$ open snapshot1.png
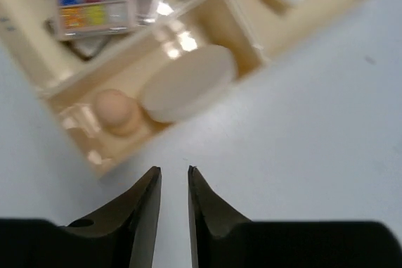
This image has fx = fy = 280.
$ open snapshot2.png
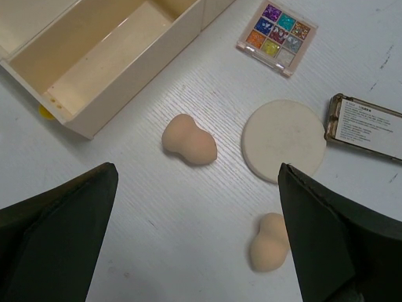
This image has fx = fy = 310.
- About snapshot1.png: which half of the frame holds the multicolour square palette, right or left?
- left
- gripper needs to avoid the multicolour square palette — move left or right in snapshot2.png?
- left
